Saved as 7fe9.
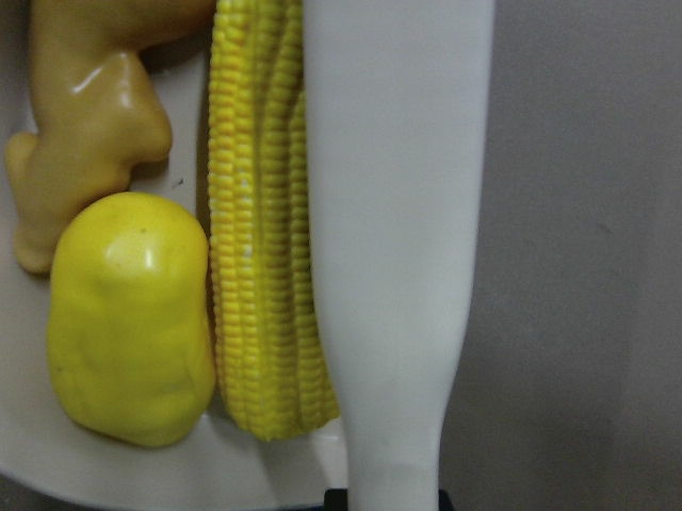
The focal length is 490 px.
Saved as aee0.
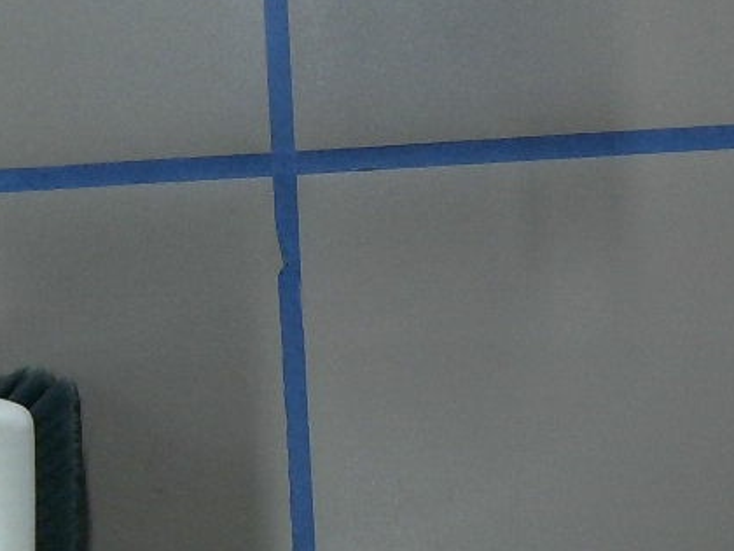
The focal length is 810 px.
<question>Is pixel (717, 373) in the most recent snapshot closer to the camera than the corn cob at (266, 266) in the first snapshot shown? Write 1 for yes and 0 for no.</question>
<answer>0</answer>
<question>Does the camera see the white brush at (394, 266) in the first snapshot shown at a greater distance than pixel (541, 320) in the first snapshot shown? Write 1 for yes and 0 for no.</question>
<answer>0</answer>
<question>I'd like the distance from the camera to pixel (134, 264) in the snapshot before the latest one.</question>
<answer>Approximately 15.4 centimetres</answer>
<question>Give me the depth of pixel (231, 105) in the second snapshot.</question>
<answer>Approximately 35.0 centimetres</answer>
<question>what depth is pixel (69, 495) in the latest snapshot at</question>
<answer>Approximately 34.2 centimetres</answer>
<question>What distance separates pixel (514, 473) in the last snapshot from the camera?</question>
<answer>Approximately 34.4 centimetres</answer>
